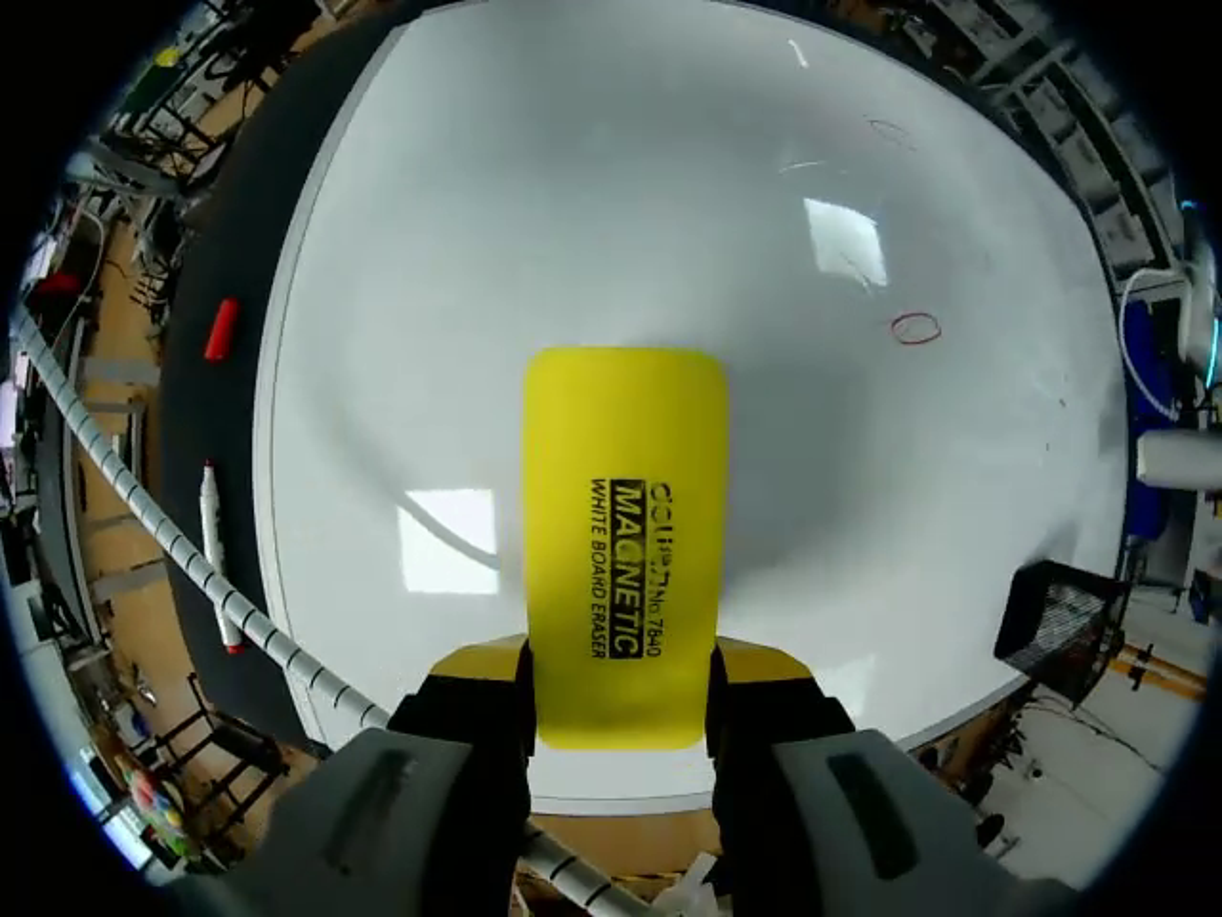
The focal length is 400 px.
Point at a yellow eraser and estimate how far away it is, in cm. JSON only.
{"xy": [625, 434], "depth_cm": 8.5}
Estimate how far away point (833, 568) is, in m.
0.17
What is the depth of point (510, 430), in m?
0.16
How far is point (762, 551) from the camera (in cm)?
16.5
